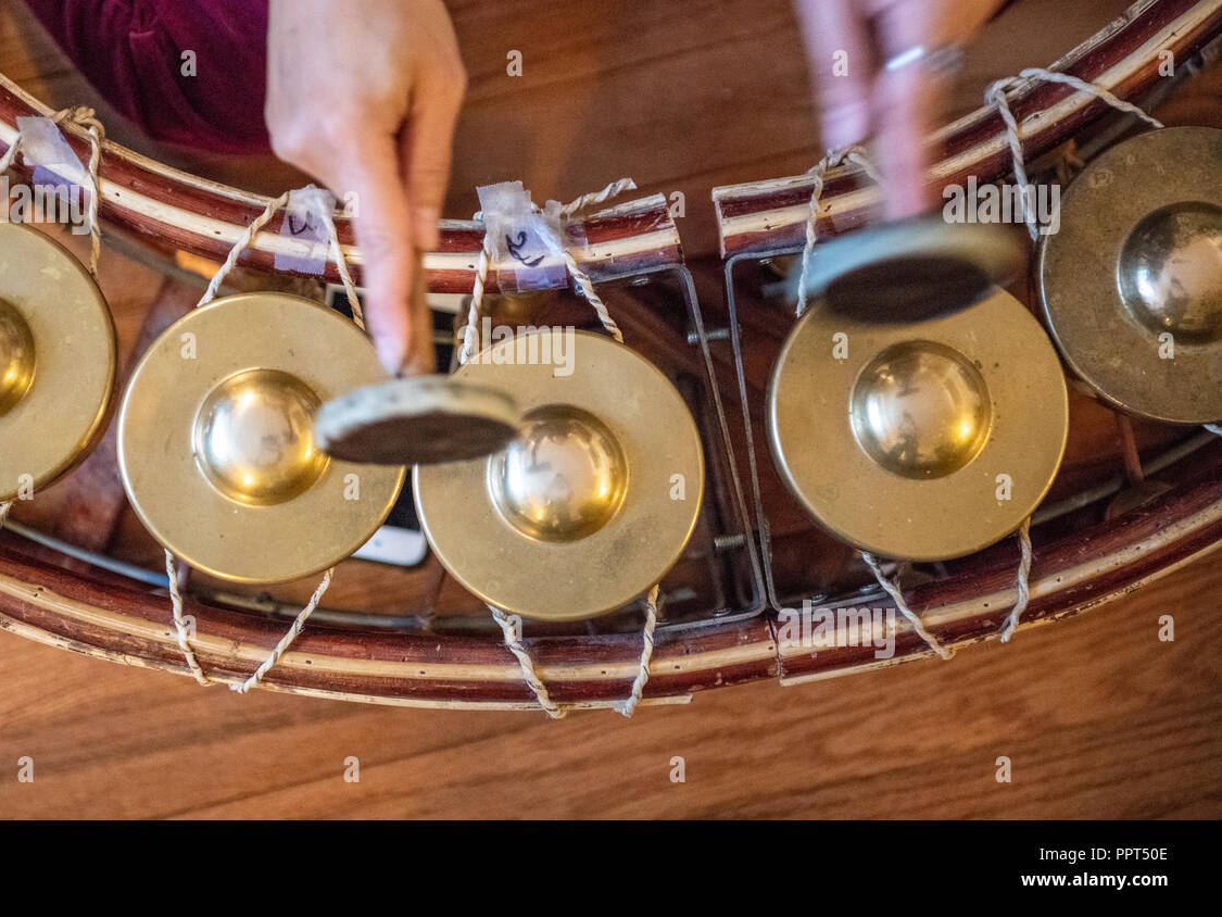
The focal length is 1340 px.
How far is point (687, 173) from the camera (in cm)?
81.5
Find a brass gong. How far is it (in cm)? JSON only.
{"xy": [919, 426], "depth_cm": 62.4}
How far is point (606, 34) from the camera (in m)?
0.82
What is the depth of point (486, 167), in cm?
81.6
